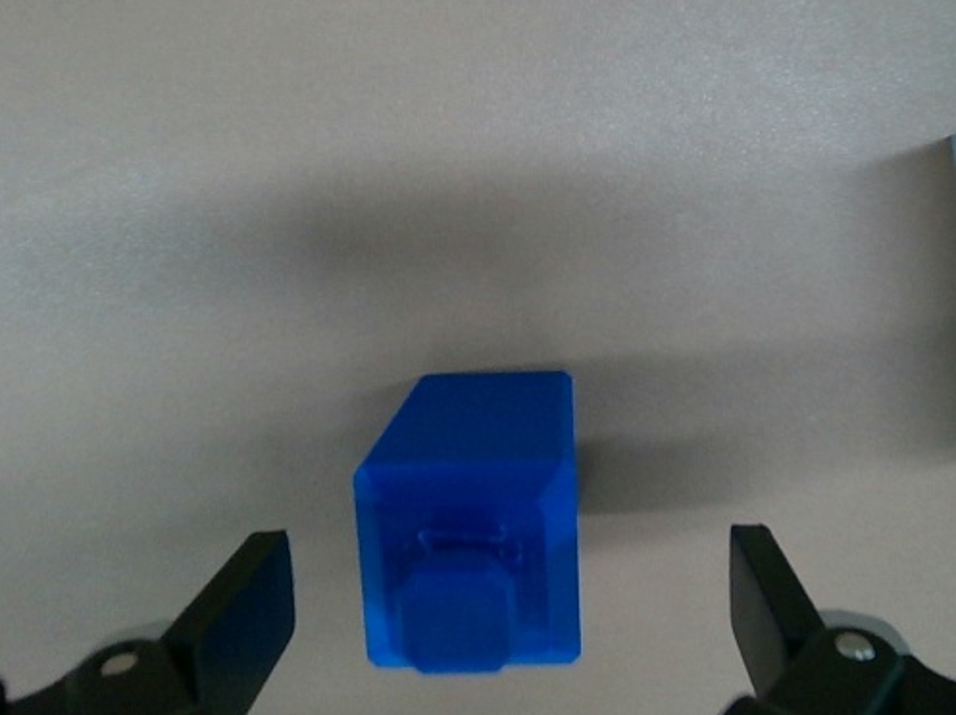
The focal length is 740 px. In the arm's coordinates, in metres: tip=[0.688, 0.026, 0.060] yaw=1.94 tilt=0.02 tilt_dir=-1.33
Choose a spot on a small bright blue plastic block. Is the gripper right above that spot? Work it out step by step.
Small bright blue plastic block: pixel (468, 479)
Going straight down, the gripper lands at: (517, 522)
Error right in the picture ≈ -0.009 m
Error up in the picture ≈ 0.010 m
Picture right, in the arm's axes = (cos(yaw), sin(yaw)) = (cos(1.94), sin(1.94)) = (-0.361, 0.933)
Picture up, in the arm's axes = (-sin(yaw), cos(yaw)) = (-0.933, -0.361)
Move = error right × picture right + error up × picture up = -0.009 × (-0.361, 0.933) + 0.010 × (-0.933, -0.361) = (-0.006, -0.012) m
Target = tip + move = (0.688, 0.026) + (-0.006, -0.012) = (0.682, 0.014) m
Distance to move = √((-0.006)² + (-0.012)²) = 0.013 m
Lined up (within 0.02 m)? 0.013 < 0.02, so yes
